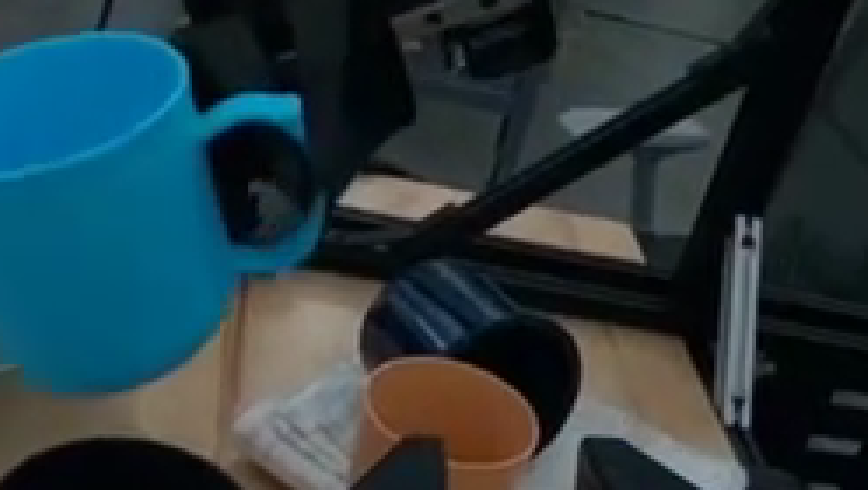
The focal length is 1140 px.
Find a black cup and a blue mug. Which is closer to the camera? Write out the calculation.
Black cup: pixel (442, 313), depth ≈ 62.0 cm
Blue mug: pixel (85, 323), depth ≈ 34.1 cm
Depths: 34.1 < 62.0
Closer: blue mug
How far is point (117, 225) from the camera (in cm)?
32.3
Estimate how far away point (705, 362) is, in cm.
84.4
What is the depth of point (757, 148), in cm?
80.0
